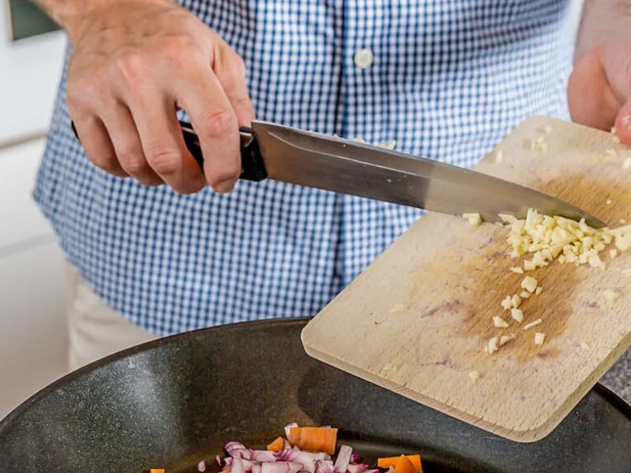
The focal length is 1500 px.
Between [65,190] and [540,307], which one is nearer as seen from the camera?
[540,307]

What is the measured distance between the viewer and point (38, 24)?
1789 millimetres

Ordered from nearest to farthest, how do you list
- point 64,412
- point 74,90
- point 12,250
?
point 64,412
point 74,90
point 12,250

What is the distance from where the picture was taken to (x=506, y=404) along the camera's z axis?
77 centimetres

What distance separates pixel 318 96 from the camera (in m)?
1.17

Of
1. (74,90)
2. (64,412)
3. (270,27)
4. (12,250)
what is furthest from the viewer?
(12,250)

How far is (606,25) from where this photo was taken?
1.10 m

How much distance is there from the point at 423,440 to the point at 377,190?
0.52 ft

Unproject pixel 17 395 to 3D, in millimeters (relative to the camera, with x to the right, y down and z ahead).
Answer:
(-387, 207, 1957)

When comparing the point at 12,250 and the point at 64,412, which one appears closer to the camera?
the point at 64,412

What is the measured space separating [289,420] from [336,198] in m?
0.35

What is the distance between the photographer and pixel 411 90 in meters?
1.18

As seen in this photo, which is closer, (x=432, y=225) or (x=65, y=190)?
(x=432, y=225)

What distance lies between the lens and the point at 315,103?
117 centimetres

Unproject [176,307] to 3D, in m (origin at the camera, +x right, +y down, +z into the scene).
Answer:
(-0.11, 0.06, 1.21)

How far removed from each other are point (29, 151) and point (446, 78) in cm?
79

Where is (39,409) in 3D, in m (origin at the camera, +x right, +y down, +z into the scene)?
(-0.14, 0.09, 0.76)

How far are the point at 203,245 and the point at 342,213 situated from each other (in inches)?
4.5

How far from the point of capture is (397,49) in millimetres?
1169

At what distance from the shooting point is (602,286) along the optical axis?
841mm

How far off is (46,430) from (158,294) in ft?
1.50

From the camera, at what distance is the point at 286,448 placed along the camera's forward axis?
81 centimetres

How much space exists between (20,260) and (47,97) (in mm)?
215
